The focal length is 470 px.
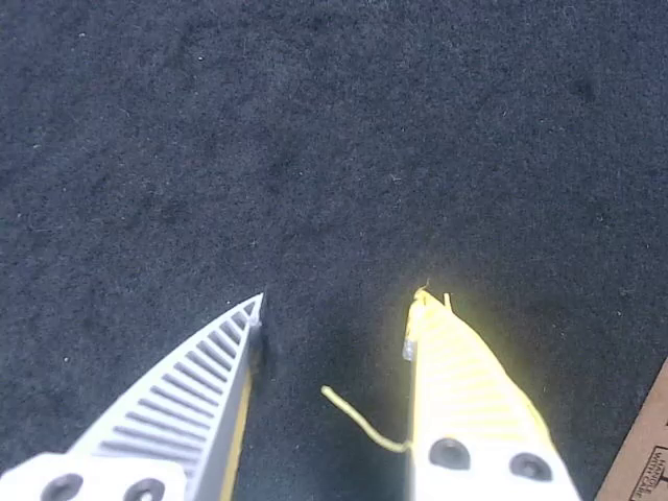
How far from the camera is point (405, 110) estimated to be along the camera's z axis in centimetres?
19.5

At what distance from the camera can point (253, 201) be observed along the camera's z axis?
17.8cm

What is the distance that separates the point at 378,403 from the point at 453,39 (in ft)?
0.505

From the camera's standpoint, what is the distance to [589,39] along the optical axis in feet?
0.708

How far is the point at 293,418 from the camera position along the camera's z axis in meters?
0.164

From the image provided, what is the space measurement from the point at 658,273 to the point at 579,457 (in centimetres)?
8.2

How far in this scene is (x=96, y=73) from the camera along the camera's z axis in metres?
0.180

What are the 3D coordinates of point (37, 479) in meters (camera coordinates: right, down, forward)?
(-0.042, 0.035, 0.070)

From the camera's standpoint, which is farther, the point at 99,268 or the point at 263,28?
the point at 263,28

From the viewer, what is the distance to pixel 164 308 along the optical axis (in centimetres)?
16.6

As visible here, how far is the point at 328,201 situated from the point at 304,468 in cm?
9.5

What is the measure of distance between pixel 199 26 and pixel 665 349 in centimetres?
22.6

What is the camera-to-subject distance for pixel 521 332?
7.17 inches

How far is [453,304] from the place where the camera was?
181mm

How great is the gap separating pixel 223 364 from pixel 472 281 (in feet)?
0.367

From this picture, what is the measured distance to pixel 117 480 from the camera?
0.071m

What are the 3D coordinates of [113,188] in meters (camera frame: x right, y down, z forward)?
(-0.075, -0.020, 0.172)

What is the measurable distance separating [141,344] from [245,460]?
0.052m

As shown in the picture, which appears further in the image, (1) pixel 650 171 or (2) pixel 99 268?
(1) pixel 650 171

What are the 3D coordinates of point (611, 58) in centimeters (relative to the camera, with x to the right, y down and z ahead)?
(13.1, -8.4, 21.5)
